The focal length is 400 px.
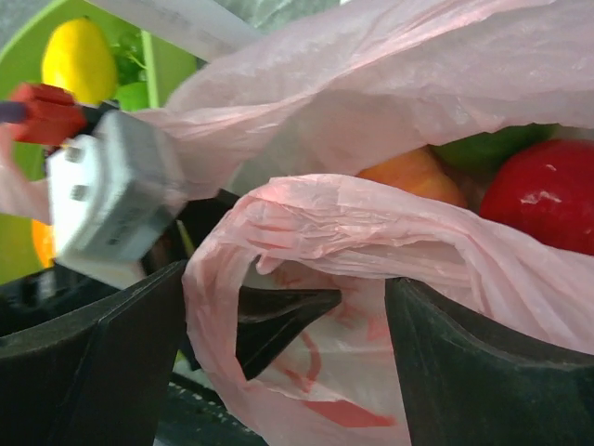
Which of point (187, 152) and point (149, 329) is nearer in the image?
point (149, 329)

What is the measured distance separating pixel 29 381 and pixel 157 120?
131mm

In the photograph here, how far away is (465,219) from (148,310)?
0.314 ft

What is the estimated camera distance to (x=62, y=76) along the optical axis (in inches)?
13.39

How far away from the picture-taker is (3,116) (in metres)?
0.13

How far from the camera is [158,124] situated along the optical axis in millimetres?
172

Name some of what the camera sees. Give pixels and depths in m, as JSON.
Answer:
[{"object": "green fruit", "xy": [503, 144], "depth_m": 0.203}]

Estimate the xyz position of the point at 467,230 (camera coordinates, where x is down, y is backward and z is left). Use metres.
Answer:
(0.002, -0.120, -0.051)

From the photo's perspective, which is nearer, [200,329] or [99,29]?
[200,329]

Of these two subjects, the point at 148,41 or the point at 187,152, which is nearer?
the point at 187,152

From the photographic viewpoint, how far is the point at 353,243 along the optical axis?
0.13m

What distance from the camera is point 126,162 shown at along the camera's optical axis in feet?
0.43

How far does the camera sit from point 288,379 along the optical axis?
0.26 metres

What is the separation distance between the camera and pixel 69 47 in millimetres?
339

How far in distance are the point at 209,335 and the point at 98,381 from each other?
6.3cm

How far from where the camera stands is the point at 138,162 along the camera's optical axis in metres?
0.13

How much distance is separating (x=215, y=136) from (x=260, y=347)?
12.4cm

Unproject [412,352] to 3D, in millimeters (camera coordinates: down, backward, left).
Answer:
(36, -111, -32)
